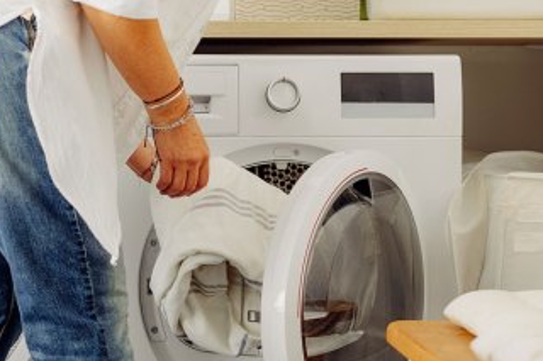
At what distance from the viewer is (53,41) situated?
1480 mm

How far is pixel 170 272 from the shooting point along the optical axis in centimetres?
188

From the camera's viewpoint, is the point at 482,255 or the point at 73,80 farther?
the point at 482,255

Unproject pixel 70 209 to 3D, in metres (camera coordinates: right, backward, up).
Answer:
(-0.23, -1.52, -0.03)

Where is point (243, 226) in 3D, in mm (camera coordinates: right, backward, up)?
(-40, -1893, -66)

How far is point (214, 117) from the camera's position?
82.1 inches

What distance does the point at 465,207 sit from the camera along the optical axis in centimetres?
212

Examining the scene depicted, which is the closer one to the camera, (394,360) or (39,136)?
(39,136)

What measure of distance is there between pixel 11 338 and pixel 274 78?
64 cm

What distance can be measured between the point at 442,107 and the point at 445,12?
191mm

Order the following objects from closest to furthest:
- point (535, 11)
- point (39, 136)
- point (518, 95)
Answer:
1. point (39, 136)
2. point (535, 11)
3. point (518, 95)

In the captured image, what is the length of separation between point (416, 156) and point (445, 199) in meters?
0.08

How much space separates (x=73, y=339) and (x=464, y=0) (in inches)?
39.6

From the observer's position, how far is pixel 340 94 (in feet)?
6.95

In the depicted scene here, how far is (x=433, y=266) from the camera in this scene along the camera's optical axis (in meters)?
2.11

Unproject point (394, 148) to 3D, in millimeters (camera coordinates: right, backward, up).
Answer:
(195, -2119, 51)

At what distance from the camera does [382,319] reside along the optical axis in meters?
1.99

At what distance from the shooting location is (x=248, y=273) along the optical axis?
190cm

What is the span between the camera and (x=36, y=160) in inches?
59.0

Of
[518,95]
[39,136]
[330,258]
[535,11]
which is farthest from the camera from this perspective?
[518,95]

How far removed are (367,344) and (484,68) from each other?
102 cm

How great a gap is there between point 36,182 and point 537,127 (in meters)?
1.56
